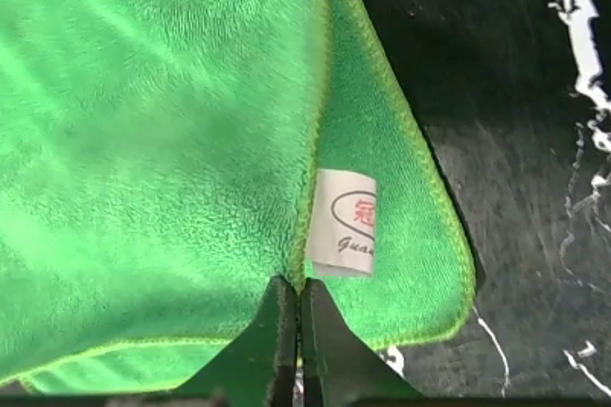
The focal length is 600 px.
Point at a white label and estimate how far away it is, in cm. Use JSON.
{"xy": [346, 197], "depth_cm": 17.4}
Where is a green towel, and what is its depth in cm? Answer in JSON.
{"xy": [98, 57], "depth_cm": 22.4}
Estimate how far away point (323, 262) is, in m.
0.17
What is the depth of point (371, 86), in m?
0.20
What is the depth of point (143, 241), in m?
0.23
